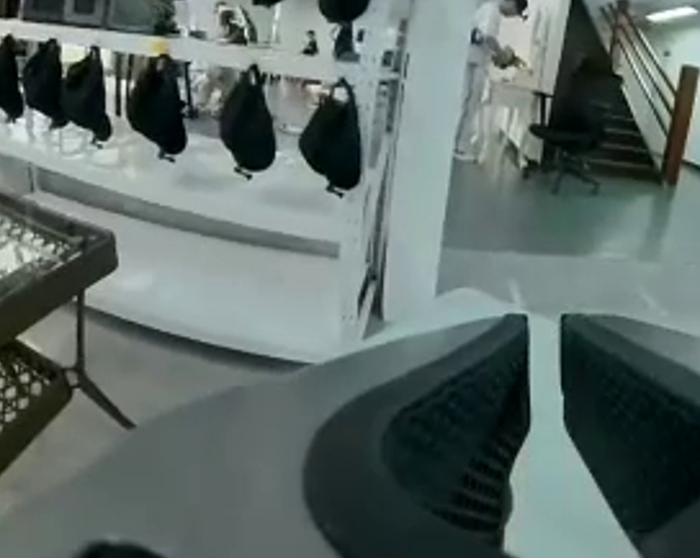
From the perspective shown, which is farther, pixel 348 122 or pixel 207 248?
pixel 207 248

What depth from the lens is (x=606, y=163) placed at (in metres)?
3.05

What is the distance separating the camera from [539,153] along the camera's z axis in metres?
2.92

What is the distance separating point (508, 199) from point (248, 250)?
1.51m

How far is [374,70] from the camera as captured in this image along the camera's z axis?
881mm

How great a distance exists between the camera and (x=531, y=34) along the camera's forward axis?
2966 mm

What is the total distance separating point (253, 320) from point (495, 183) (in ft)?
6.23

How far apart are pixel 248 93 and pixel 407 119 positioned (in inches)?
24.68

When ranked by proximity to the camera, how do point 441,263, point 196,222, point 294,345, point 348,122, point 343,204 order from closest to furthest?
point 348,122 → point 343,204 → point 294,345 → point 441,263 → point 196,222

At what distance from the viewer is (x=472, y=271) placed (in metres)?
1.73

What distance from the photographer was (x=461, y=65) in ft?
4.05

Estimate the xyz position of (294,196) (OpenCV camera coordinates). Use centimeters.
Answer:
(-16.7, -23.2, 120.7)

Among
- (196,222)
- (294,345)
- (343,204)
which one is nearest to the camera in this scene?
(343,204)

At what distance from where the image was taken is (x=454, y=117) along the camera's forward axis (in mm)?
1335

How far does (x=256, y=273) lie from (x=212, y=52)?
3.130 feet

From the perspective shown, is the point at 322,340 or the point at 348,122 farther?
the point at 322,340

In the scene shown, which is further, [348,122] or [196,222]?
[196,222]

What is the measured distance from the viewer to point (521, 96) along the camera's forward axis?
2718 mm

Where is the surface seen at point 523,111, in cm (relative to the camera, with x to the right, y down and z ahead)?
(146.1, -144.2, 299.3)

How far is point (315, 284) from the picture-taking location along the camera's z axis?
5.586 ft

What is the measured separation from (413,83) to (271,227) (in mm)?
689

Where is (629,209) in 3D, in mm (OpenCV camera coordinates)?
(1851, -369, 2181)

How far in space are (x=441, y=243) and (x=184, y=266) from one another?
1088 mm
